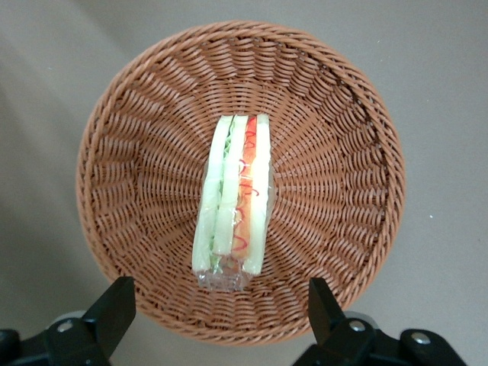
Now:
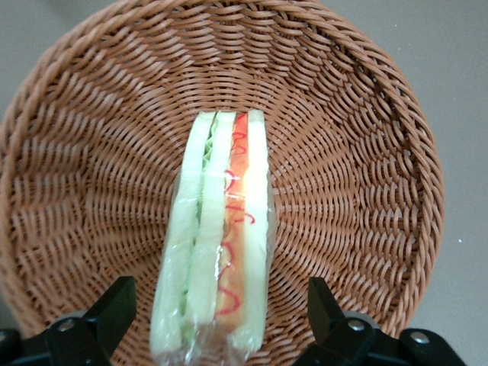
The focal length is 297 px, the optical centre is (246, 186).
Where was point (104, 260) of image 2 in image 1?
[151, 226]
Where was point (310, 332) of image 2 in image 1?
[305, 283]
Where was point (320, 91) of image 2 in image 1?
[314, 97]
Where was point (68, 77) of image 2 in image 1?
[129, 93]
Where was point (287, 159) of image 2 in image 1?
[287, 151]
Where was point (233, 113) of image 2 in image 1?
[246, 117]
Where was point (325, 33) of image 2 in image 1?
[313, 57]
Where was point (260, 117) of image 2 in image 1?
[265, 120]
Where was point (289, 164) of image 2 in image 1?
[289, 154]
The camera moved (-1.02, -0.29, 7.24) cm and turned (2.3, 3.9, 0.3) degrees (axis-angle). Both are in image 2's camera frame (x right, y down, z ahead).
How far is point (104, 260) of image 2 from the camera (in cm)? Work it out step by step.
Same point in image 1: (151, 226)
Lens distortion: small
With the camera's turn undone = (151, 226) rotated by (-2.3, -3.9, -0.3) degrees = (128, 240)
Shift in x = 128 - 104 = 24 px
Pixels from centre = 128 - 246 = -118 px
Depth = (focal length * move right - pixels from centre * move ahead) / shift = (297 * (-1.02) - (-118) * 7.24) / 24 = (-302.94 - (-854.32)) / 24 = 551.38 / 24 = 23.0 cm
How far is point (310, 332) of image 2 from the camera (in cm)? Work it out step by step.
Same point in image 1: (305, 283)
Lens distortion: small
With the camera's turn undone = (305, 283) rotated by (-2.3, -3.9, -0.3) degrees = (285, 295)
Shift in y = 295 - 332 = -37 px
Pixels from centre = 295 - 186 = 109 px
Depth = (focal length * move down - pixels from centre * move ahead) / shift = (297 * (-0.29) - 109 * 7.24) / (-37) = (-86.13 - 789.16) / (-37) = -875.29 / (-37) = 23.7 cm
